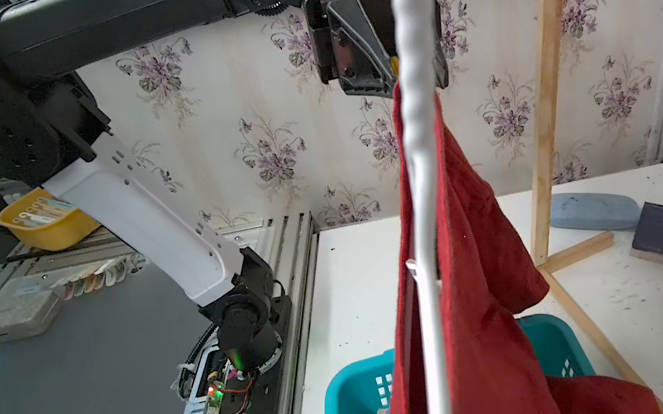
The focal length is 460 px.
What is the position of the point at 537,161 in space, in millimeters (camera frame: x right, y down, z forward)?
(258, -53, 528)

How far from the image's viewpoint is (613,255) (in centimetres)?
63.4

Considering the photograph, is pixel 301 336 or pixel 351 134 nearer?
pixel 301 336

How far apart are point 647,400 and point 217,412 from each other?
49.2 cm

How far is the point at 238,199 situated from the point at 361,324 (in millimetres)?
375

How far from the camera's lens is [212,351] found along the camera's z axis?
695mm

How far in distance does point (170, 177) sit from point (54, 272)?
0.266 metres

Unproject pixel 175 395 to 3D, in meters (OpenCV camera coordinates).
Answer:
(-0.191, 0.229, 0.671)

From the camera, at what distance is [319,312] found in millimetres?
716

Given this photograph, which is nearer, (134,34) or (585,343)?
(134,34)

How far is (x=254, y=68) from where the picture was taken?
0.793 m

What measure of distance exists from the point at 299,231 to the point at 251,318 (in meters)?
0.306

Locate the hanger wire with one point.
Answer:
(414, 1)

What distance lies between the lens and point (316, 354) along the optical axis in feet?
2.158

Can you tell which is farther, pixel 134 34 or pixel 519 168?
pixel 519 168

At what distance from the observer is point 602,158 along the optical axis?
0.837m

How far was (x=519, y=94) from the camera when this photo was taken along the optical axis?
785 mm

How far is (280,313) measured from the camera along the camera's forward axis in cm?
71.6
